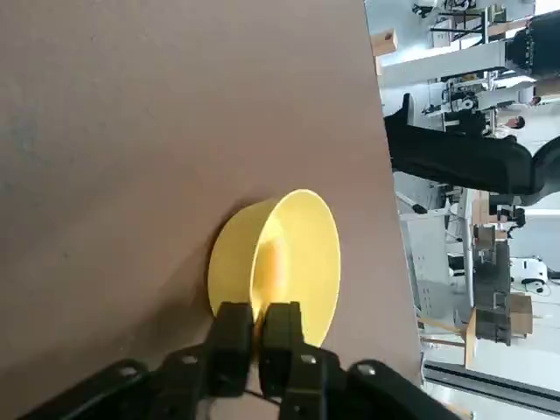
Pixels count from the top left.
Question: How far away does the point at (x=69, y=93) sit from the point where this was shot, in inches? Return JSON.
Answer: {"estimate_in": 5.7}

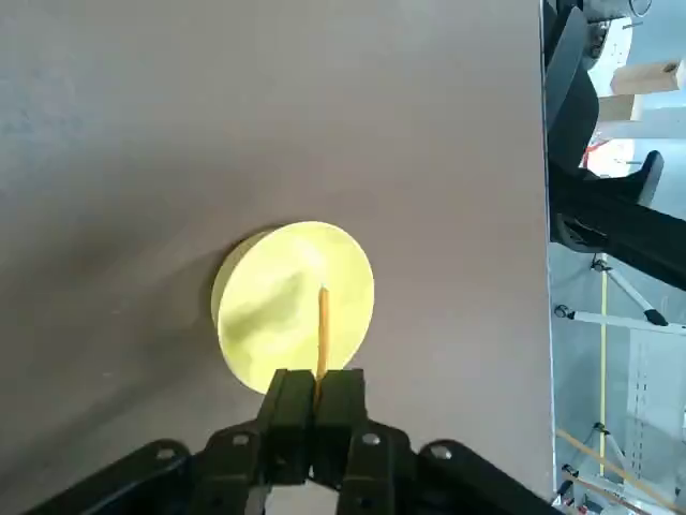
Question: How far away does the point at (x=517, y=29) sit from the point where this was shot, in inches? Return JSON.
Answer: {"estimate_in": 16.5}

